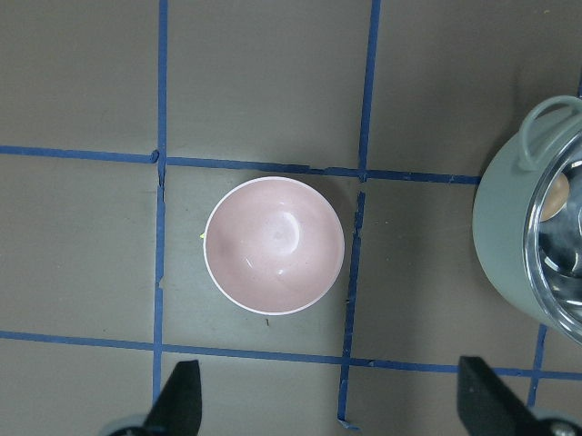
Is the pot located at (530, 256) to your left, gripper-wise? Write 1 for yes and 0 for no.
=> 0
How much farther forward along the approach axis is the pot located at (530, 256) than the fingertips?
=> 0.216m ahead.
